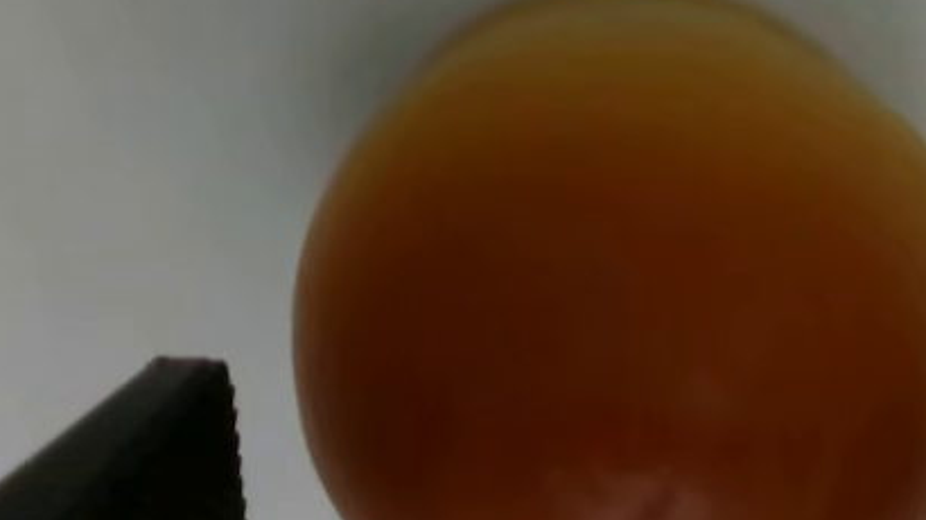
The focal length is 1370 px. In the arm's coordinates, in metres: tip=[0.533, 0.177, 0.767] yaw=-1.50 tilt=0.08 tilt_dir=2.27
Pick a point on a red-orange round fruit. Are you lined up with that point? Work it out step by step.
Red-orange round fruit: pixel (638, 297)
Spot straight below the gripper: (653, 402)
Gap right in the image ≈ -0.001 m
Gap up in the image ≈ 0.014 m
Image right, in the arm's axes = (cos(yaw), sin(yaw)) = (cos(-1.50), sin(-1.50)) = (0.071, -0.997)
Image up, in the arm's axes = (-sin(yaw), cos(yaw)) = (0.997, 0.071)
Move = gap right × image right + gap up × image up = -0.001 × (0.071, -0.997) + 0.014 × (0.997, 0.071) = (0.014, 0.002) m
New position = tip + move = (0.533, 0.177) + (0.014, 0.002) = (0.547, 0.179) m
Length of the move = √(0.014² + 0.002²) = 0.014 m
Lined up (within 0.02 m)? 0.014 < 0.02, so yes
